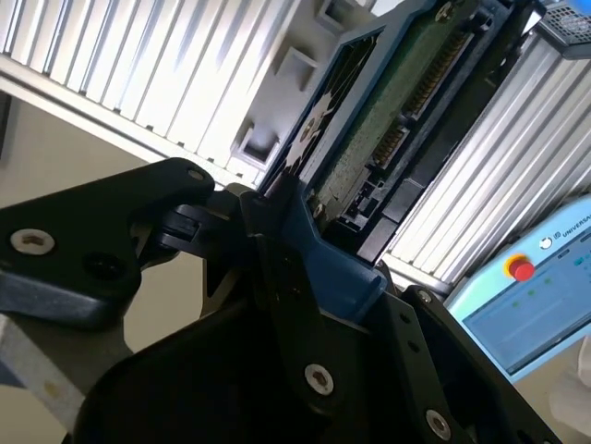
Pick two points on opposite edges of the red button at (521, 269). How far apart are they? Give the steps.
Physical size ~ 3.1 cm
Opposite edges: (512, 261), (530, 277)
Size in the image = sqrt((530 - 512)**2 + (277 - 261)**2) = 24 px
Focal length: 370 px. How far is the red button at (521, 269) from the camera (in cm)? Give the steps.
Distance = focal length * physical size / size in the image = 370 * 3.1 / 24 = 47.8 cm
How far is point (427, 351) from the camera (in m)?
0.092
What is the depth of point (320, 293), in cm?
11.5
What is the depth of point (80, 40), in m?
0.405
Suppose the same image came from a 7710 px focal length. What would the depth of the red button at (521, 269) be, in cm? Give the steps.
Distance = focal length * physical size / size in the image = 7710 * 3.1 / 24 = 995.9 cm
